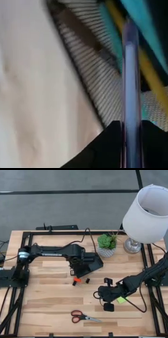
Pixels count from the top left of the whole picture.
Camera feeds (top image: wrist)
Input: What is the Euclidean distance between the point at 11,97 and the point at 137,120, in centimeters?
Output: Close to 24.4 cm.
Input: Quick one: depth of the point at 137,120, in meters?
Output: Looks like 0.092 m.
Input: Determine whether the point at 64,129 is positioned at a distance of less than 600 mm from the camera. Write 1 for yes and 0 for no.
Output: 1
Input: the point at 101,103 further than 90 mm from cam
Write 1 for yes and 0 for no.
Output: 1
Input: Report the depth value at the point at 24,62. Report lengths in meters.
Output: About 0.270 m.
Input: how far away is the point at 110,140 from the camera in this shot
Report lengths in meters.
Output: Estimated at 0.078 m.
